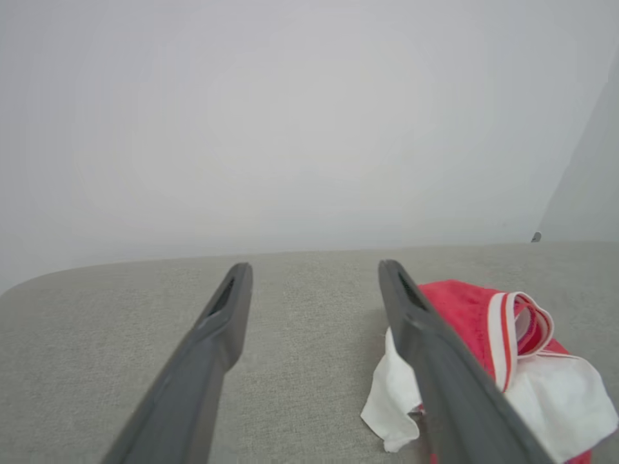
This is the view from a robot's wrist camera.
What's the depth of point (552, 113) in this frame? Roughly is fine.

Depth: 61 centimetres.

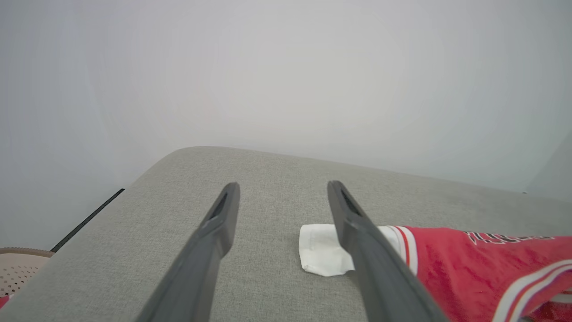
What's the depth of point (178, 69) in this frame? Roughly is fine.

Depth: 55 centimetres.

